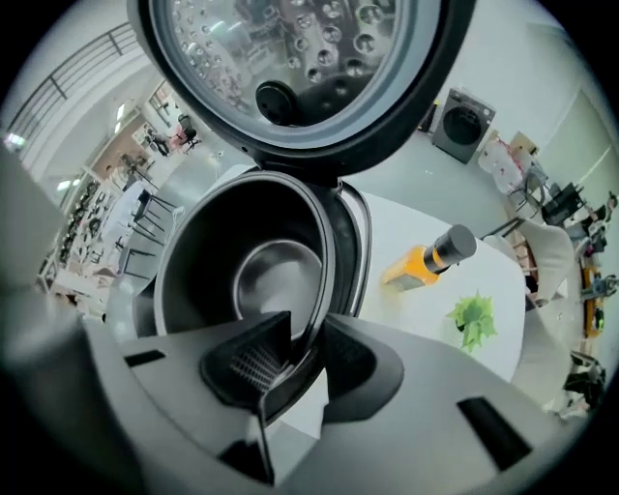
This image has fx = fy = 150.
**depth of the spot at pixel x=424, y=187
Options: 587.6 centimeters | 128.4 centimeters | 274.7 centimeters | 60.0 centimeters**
128.4 centimeters

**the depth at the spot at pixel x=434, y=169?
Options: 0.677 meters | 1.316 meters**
1.316 meters

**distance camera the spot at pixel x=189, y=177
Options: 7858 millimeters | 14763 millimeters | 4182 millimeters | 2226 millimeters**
2226 millimeters

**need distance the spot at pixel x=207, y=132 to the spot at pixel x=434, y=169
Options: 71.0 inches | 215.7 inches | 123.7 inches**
215.7 inches

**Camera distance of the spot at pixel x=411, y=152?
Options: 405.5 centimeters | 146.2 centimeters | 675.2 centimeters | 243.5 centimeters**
146.2 centimeters

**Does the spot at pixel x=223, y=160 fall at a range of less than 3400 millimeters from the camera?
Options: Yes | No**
Yes

